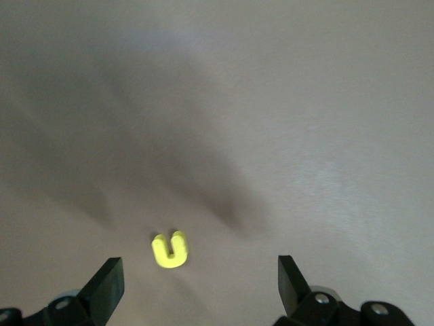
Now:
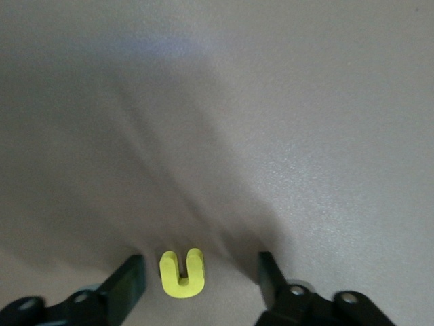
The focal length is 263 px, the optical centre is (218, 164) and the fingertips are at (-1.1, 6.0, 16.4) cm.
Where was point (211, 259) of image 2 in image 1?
[195, 234]
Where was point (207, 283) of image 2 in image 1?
[190, 255]
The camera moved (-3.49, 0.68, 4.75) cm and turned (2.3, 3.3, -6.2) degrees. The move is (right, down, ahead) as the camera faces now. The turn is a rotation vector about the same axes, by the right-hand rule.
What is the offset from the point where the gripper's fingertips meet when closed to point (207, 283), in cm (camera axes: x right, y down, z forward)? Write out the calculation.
Match in image 1: (190, 255)
Lens distortion: small
Corrected for the turn = (190, 255) rotated by (-2.3, -3.3, 6.2) degrees = (164, 263)
Parallax in x = 164 - 207 = -43 px
Pixels from centre = 164 - 218 = -54 px
Depth = (focal length × move right - pixels from centre × move ahead) / parallax = (263 × (-3.49) - (-54) × 4.75) / (-43) = (-917.87 - (-256.5)) / (-43) = -661.37 / (-43) = 15.4 cm
Right of the camera = (x - centre x) × depth / focal length = (207 - 218) × 15.4 / 263 = -0.6 cm
Down from the camera = (y - centre y) × depth / focal length = (283 - 164) × 15.4 / 263 = 7.0 cm
From the fingertips = (right, down, depth) - fingertips = (-0.6, 7.0, 15.4) - (-1.1, 6.0, 16.4) = (0.5, 1.0, -1.0) cm
Between the fingers? yes
